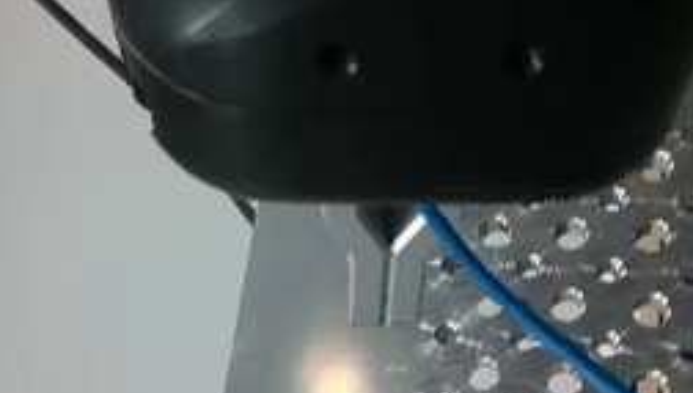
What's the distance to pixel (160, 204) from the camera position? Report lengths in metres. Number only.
1.043
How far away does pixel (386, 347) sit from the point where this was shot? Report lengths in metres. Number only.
0.227
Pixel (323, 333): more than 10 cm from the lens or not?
Yep
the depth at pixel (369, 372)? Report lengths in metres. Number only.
0.225
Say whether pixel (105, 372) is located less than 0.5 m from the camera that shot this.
Nope
